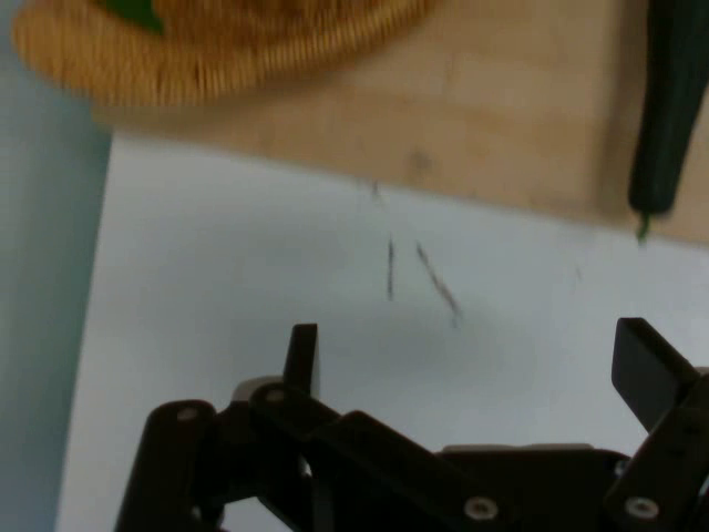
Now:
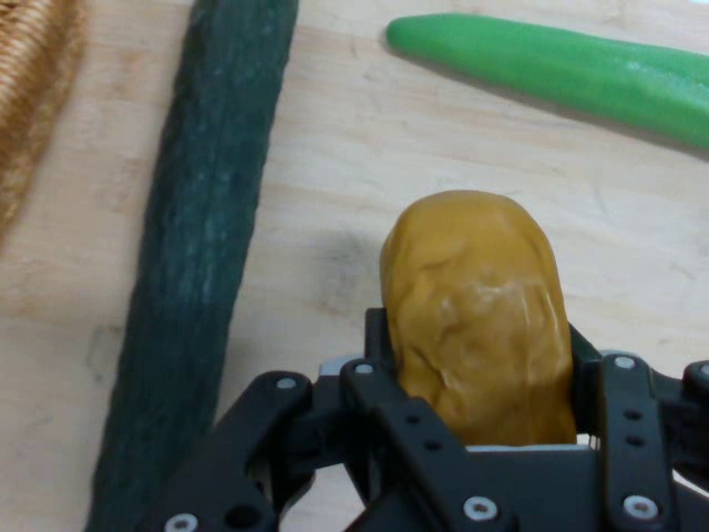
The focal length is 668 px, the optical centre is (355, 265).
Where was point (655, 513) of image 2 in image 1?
on the gripper
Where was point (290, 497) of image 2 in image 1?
on the gripper
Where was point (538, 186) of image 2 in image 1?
out of view
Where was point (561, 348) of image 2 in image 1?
out of view
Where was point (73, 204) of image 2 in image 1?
out of view
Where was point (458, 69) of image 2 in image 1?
out of view
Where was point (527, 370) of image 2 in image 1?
out of view
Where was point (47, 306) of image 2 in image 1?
out of view
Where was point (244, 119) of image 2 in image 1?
out of view
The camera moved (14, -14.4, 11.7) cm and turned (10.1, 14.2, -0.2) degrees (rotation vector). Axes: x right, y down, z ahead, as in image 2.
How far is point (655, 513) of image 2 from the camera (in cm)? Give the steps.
Same point in image 1: it moves with the camera, so can't triangulate
Depth by eye ≈ 9.2 cm
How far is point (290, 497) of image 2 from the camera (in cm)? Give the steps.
Same point in image 1: it moves with the camera, so can't triangulate
Depth by eye ≈ 13.9 cm
